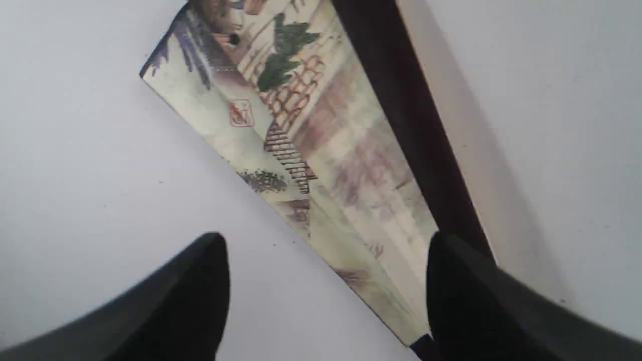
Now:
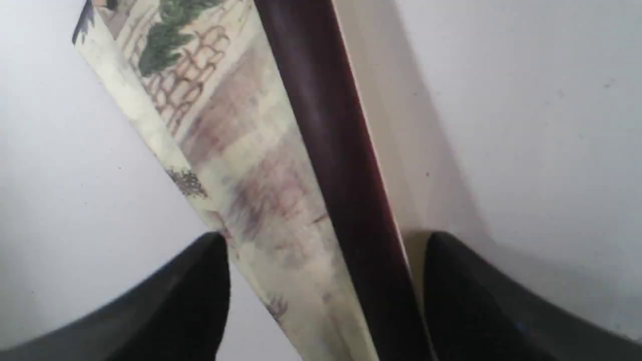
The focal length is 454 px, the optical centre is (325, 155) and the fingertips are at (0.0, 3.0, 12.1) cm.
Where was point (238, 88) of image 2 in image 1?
[334, 97]
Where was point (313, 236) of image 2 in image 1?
[397, 197]
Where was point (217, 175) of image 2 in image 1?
[323, 160]
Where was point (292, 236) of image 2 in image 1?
[382, 199]
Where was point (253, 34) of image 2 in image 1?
[341, 60]
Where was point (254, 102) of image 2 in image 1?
[345, 107]
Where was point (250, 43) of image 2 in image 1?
[340, 67]
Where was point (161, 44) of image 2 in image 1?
[276, 68]
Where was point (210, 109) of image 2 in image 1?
[315, 112]
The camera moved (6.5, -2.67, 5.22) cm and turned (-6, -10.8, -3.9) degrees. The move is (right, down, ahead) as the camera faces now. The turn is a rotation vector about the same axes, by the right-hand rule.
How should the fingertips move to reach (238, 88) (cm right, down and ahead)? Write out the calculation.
Same point in image 1: (334, 97)
Lens distortion: small
With the camera's turn undone = (334, 97) rotated by (6, 10.8, 3.9) degrees = (428, 50)
Disparity in x = 428 - 238 = 190 px
Pixels from centre = 428 - 325 = 103 px
Depth = (focal length * move right - pixels from centre * move ahead) / disparity = (454 * 6.5 - 103 * 5.22) / 190 = (2951 - 537.66) / 190 = 2413.34 / 190 = 12.7 cm
Right of the camera = (x - centre x) * depth / focal length = (238 - 325) * 12.7 / 454 = -2.4 cm
Down from the camera = (y - centre y) * depth / focal length = (88 - 155) * 12.7 / 454 = -1.9 cm
Offset = (right, down, depth) - fingertips = (-2.4, -1.9, 12.7) - (0.0, 3.0, 12.1) = (-2.4, -4.9, 0.6) cm
Between the fingers? no
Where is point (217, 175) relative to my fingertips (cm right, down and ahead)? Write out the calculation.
Same point in image 1: (323, 160)
Lens distortion: small
With the camera's turn undone = (323, 160) rotated by (6, 10.8, 3.9) degrees = (411, 115)
Disparity in x = 411 - 217 = 194 px
Pixels from centre = 411 - 325 = 86 px
Depth = (focal length * move right - pixels from centre * move ahead) / disparity = (454 * 6.5 - 86 * 5.22) / 194 = (2951 - 448.92) / 194 = 2502.08 / 194 = 12.9 cm
Right of the camera = (x - centre x) * depth / focal length = (217 - 325) * 12.9 / 454 = -3.1 cm
Down from the camera = (y - centre y) * depth / focal length = (175 - 155) * 12.9 / 454 = 0.6 cm
Offset = (right, down, depth) - fingertips = (-3.1, 0.6, 12.9) - (0.0, 3.0, 12.1) = (-3.1, -2.4, 0.8) cm
Between the fingers? no
